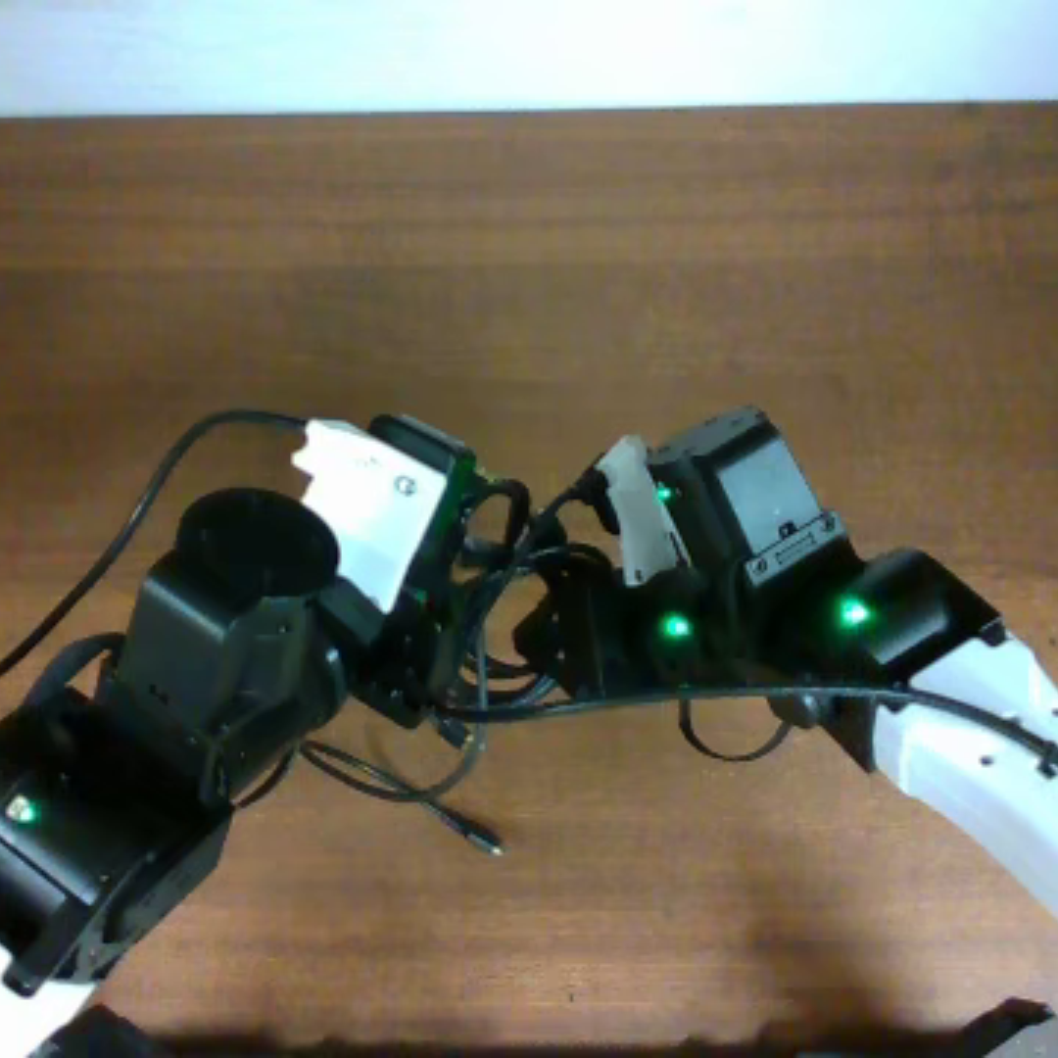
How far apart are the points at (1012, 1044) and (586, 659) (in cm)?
28.9
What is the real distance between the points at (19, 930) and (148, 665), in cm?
9.3
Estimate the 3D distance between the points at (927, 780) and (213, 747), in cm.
27.5
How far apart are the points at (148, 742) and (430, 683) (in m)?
0.134
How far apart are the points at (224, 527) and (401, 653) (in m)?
0.132
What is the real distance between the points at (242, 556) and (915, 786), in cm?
28.3
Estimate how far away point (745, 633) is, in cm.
62.3
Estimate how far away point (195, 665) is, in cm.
44.0
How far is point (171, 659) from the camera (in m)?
0.445
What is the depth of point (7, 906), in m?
0.431
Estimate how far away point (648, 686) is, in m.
0.689
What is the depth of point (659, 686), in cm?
69.3
